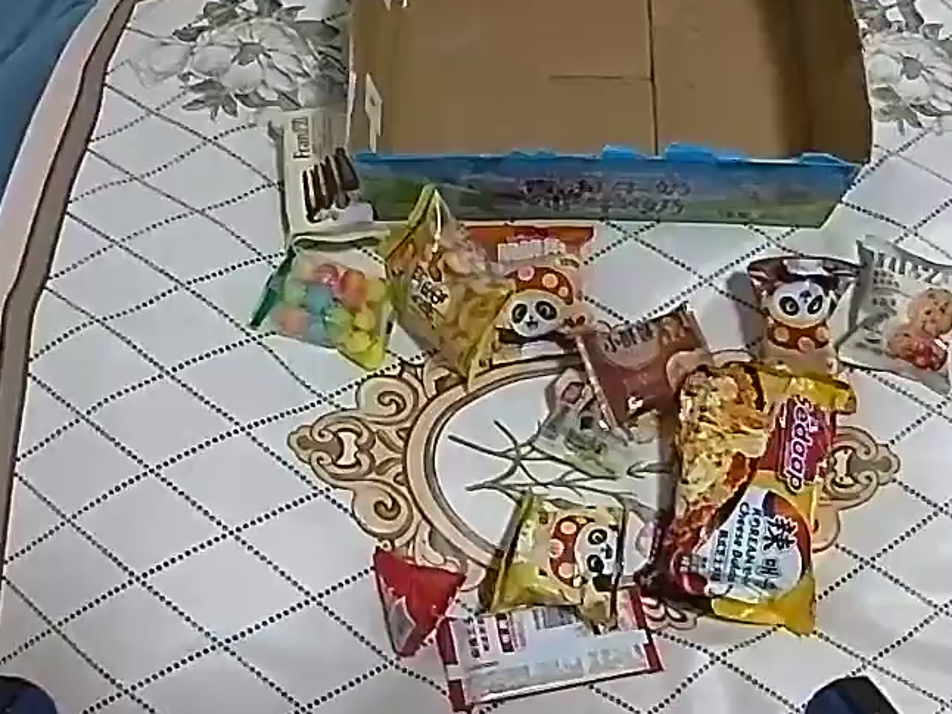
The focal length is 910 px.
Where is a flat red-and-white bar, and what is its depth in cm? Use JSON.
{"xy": [546, 654], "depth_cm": 52.5}
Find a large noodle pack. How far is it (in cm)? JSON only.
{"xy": [749, 502], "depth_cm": 54.1}
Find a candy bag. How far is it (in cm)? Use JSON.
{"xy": [323, 303], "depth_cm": 59.1}
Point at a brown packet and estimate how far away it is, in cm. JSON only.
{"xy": [643, 353], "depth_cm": 58.2}
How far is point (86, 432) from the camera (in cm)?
53.8
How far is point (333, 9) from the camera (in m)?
0.64
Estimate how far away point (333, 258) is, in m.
0.60
